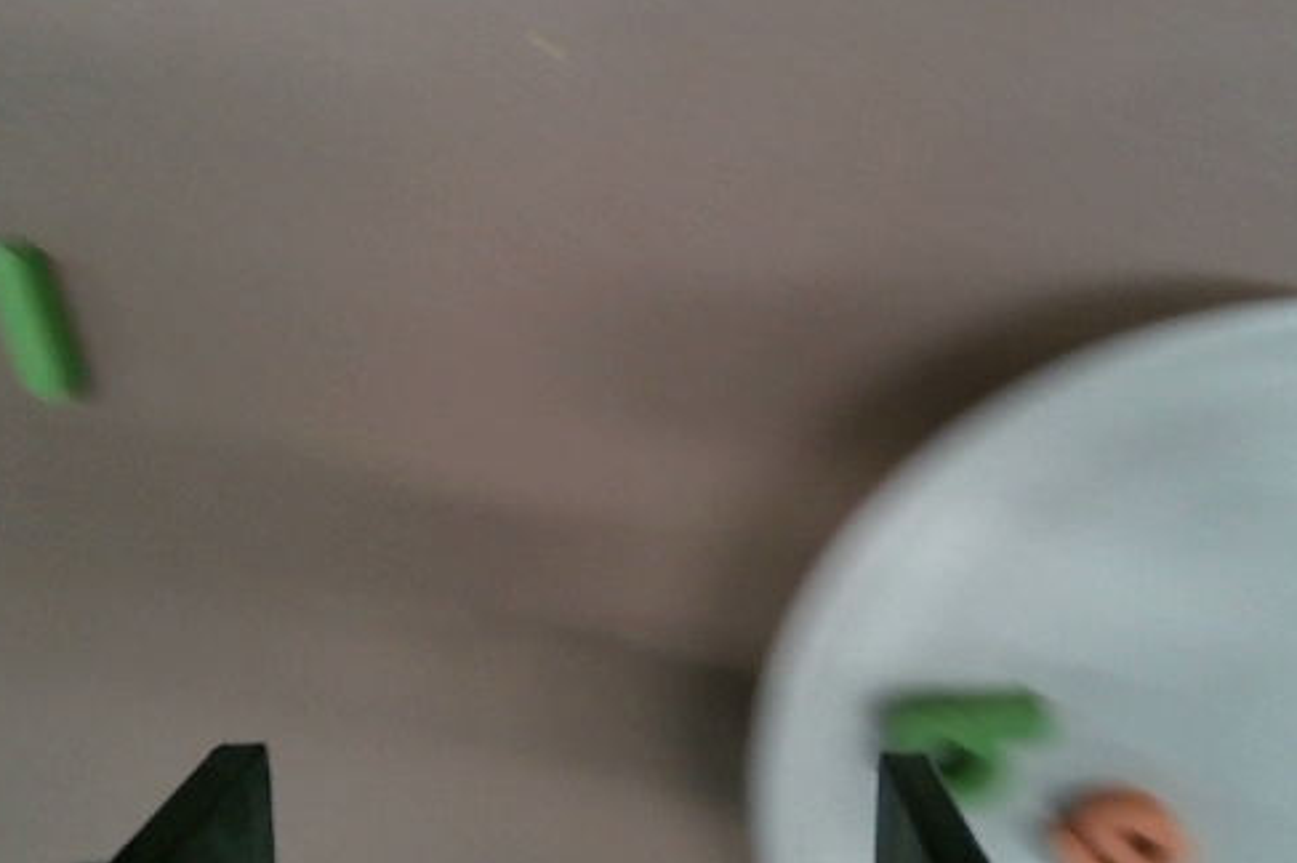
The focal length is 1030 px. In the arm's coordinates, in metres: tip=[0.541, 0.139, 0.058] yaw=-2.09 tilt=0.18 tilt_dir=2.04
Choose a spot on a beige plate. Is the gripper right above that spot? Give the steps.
Beige plate: at (1282, 507)
Where the gripper would land: (625, 602)
Error right in the image ≈ 0.130 m
Error up in the image ≈ 0.026 m
Image right, in the arm's axes = (cos(yaw), sin(yaw)) = (cos(-2.09), sin(-2.09)) = (-0.496, -0.868)
Image up, in the arm's axes = (-sin(yaw), cos(yaw)) = (0.868, -0.496)
Move = error right × image right + error up × image up = 0.130 × (-0.496, -0.868) + 0.026 × (0.868, -0.496) = (-0.042, -0.126) m
New position = tip + move = (0.541, 0.139) + (-0.042, -0.126) = (0.499, 0.013) m
Distance to move = √((-0.042)² + (-0.126)²) = 0.133 m
Lined up (within 0.02 m)? 0.133 ≥ 0.02, so no
